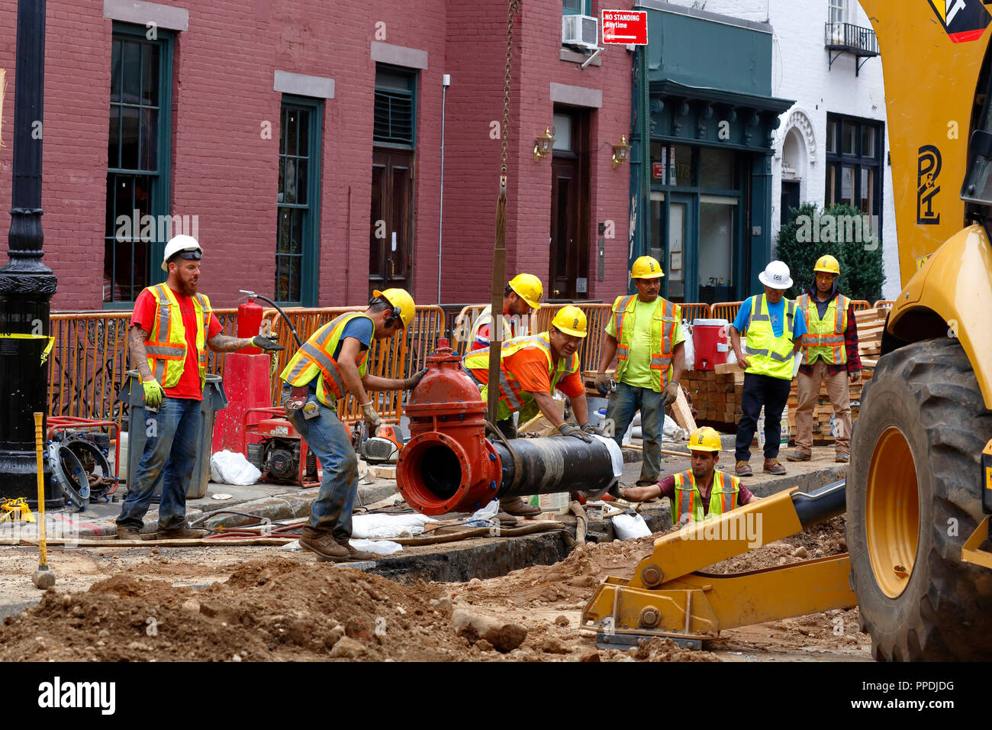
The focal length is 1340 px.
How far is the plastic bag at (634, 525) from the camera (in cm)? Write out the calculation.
Edge pixels: (613, 527), (648, 527)
Physical size ≈ 28.0 cm
Size in pixels = 648 - 613 = 35 px
Depth = focal length * physical size / size in pixels = 1340 * 28.0 / 35 = 1072.0 cm
